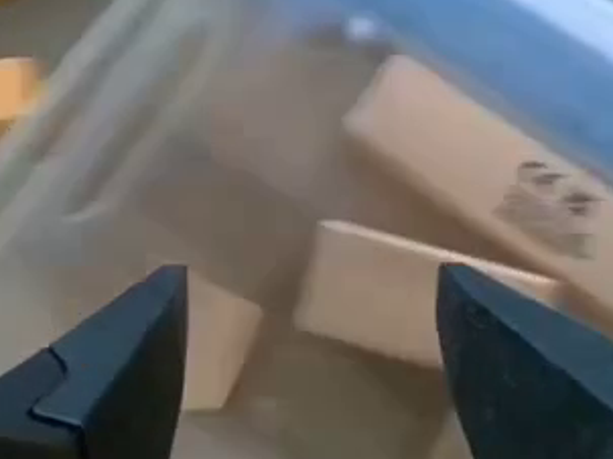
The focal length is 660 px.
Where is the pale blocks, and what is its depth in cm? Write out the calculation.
Position in the image: (376, 299)
Edge pixels: (413, 362), (444, 248)
Size in pixels = √((444 − 413)² + (362 − 248)²) = 118 px
Actual size ≈ 3.0 cm
Distance from the camera = focal length × actual size / size in pixels = 660 × 3.0 / 118 = 16.8 cm
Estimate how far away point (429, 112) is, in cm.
19.2
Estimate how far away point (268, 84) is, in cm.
21.5
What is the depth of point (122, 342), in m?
0.076
